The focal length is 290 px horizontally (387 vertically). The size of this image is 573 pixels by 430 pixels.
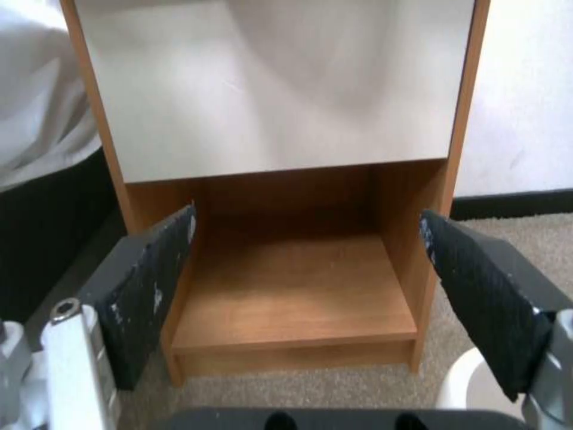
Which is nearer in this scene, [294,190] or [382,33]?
[382,33]

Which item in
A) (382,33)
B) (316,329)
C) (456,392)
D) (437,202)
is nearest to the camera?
(456,392)

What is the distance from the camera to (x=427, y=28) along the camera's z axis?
10.50 inches

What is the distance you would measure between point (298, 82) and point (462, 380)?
22.5cm

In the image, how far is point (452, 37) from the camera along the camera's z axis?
0.270m

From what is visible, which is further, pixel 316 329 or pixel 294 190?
pixel 294 190

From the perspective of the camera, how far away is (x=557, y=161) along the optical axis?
25.35 inches

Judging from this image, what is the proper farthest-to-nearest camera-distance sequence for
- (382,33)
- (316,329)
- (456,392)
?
(316,329) > (382,33) > (456,392)

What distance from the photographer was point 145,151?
1.007 feet

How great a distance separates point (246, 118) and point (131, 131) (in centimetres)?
12.0

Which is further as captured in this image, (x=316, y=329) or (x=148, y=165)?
(x=316, y=329)

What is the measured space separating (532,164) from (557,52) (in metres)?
0.177

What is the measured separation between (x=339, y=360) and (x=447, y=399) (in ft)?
1.145

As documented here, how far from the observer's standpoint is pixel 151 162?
311 mm

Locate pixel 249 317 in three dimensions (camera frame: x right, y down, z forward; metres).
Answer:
(-0.060, 0.123, 0.463)

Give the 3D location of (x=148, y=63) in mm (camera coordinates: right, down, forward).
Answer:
(-131, -107, 274)

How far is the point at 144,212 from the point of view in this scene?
37.2cm

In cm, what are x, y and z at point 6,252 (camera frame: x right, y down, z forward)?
(-26.5, 2.8, 27.1)

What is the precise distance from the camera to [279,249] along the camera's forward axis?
1.883 ft

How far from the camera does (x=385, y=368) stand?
0.469 m

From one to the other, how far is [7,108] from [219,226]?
402 millimetres

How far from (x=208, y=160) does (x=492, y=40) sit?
1.920 ft

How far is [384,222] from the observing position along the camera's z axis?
55.2 cm
